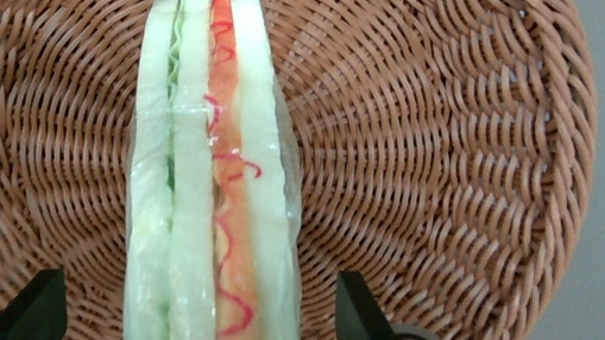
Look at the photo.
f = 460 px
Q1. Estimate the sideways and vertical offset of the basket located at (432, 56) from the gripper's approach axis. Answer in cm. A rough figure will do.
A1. Right 10 cm; up 8 cm.

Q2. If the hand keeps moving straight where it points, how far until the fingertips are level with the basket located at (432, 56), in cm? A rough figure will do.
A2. 7 cm.

